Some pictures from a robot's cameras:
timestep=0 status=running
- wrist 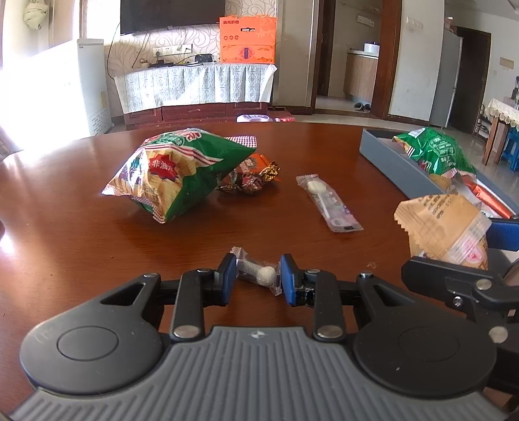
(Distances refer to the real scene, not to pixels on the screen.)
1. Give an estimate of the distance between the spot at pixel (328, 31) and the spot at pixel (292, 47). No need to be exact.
1677 millimeters.
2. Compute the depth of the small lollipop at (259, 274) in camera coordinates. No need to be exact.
158 millimeters.
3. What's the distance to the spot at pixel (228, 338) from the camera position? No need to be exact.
57 millimeters.
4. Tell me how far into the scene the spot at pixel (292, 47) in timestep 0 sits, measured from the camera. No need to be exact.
1907 millimeters.
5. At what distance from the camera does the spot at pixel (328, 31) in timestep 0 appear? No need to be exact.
2880 millimeters.
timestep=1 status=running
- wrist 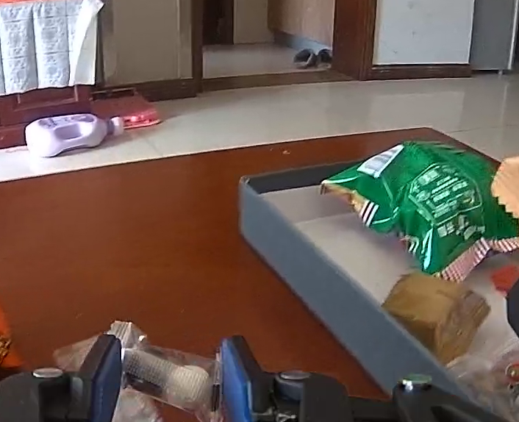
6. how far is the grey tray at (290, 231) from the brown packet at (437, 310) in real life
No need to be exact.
96 millimeters.
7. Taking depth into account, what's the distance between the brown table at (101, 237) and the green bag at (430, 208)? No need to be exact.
222 millimeters.
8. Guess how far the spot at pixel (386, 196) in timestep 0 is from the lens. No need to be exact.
270 millimeters.
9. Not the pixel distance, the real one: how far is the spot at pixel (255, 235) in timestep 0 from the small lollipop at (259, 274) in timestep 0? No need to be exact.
56 millimeters.
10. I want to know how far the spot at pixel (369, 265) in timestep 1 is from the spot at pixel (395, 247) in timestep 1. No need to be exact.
33 millimeters.
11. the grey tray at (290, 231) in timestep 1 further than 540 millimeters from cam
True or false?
False.
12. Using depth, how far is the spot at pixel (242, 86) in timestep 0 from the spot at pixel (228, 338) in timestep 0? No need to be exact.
1878 millimeters.
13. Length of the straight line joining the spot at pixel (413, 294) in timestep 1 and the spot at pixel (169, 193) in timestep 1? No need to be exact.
231 millimeters.
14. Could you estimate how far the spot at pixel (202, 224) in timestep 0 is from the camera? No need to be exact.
219 millimeters.
